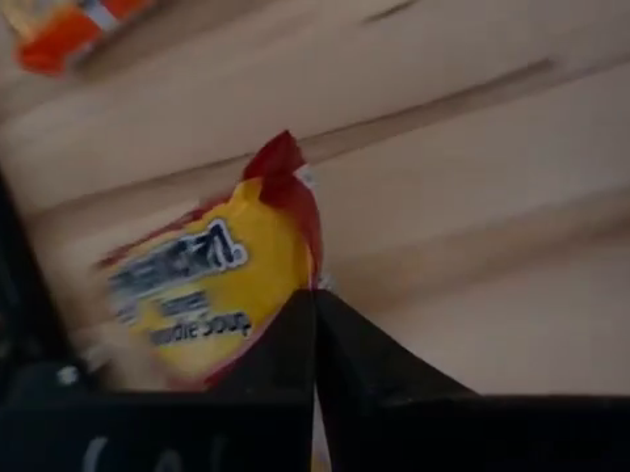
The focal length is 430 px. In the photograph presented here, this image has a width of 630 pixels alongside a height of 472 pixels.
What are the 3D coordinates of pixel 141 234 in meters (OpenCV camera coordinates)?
(-0.081, -0.001, 0.190)

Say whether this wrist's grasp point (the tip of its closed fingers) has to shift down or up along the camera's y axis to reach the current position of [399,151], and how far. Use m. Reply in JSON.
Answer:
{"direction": "up", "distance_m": 0.053}

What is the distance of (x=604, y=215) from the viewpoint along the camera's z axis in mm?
163

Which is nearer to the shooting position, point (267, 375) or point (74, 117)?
point (267, 375)

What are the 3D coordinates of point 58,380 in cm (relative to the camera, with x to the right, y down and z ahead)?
(-12.4, 7.0, 19.4)

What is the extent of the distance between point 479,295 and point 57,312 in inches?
7.88

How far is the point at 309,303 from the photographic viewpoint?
9.5 cm

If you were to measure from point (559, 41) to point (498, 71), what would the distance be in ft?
0.068

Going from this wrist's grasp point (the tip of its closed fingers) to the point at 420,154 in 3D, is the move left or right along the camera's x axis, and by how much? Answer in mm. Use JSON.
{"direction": "right", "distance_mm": 39}

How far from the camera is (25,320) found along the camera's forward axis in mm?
198

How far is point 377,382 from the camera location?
0.062m

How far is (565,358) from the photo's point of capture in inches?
6.93

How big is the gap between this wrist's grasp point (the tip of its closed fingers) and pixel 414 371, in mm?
46

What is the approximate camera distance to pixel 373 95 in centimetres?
16.5

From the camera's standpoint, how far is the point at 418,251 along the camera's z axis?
0.573ft

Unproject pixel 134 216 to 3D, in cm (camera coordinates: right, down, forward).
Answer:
(-8.3, -0.9, 18.9)

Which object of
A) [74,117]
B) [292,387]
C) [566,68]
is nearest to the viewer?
[292,387]

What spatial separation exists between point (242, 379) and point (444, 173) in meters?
0.130

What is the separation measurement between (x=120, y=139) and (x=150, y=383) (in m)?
0.120

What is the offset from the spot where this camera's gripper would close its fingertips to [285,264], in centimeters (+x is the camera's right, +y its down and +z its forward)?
(-0.9, -1.2, 1.0)

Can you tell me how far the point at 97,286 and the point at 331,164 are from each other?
128 millimetres

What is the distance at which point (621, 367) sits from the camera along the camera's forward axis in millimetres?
174

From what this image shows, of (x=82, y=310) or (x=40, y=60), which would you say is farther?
(x=82, y=310)

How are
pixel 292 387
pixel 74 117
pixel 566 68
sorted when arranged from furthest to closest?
pixel 74 117
pixel 566 68
pixel 292 387

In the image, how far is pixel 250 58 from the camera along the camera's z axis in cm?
16.8

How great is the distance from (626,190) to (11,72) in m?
0.258

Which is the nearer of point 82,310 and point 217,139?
point 217,139
